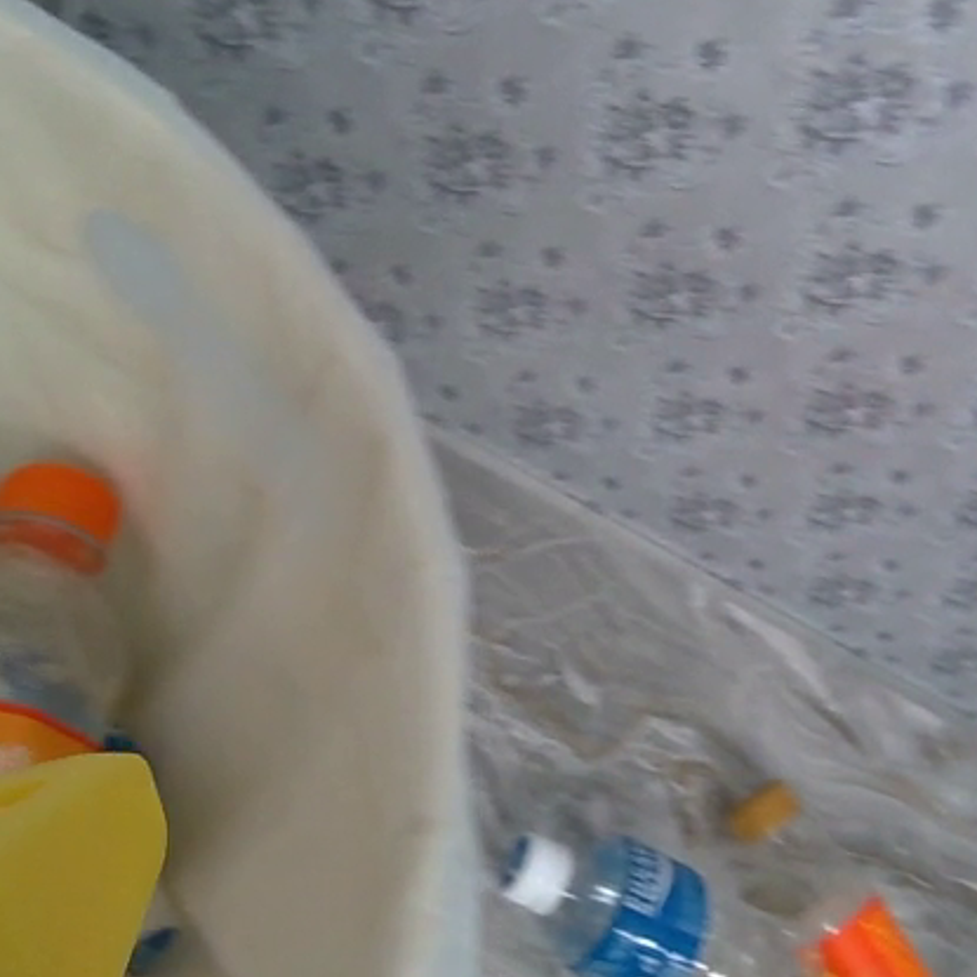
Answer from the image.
Q1. Suppose a gust pushed the small brown cap at (763, 808) rightward in the camera's view. Would that bring it nearer to the orange cap at (60, 495) side to side?
A1. no

Q2. One statement says the orange cap at (60, 495) is right of the image centre; another says it is left. Which should be accepted, the second or the first?
A2. the second

Q3. Rotating the picture 90 degrees counterclockwise, which would sit farther right, the orange cap at (60, 495) or the blue-label bottle at (629, 914)?
A3. the blue-label bottle

Q4. Stretching a string straight from the camera to each, which of the small brown cap at (763, 808) or the orange cap at (60, 495) needs less string?
A4. the orange cap

Q5. Sliding a ruler held flat across the picture from its top edge downward, which of the orange cap at (60, 495) or the blue-label bottle at (629, 914) does the ruler reach first?
A5. the orange cap

